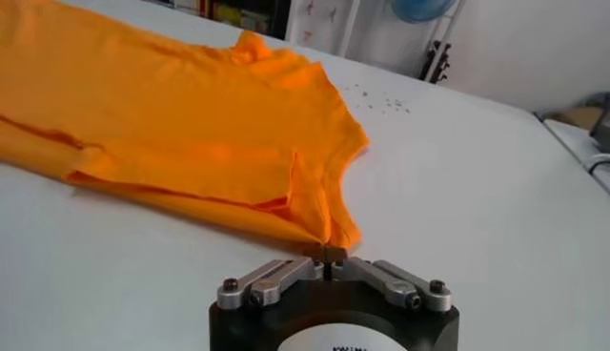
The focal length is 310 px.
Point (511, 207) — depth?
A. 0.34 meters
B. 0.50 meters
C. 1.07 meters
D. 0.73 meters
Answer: A
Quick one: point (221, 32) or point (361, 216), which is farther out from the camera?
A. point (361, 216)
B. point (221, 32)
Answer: B
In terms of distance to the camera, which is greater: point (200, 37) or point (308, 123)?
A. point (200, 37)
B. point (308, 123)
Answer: A
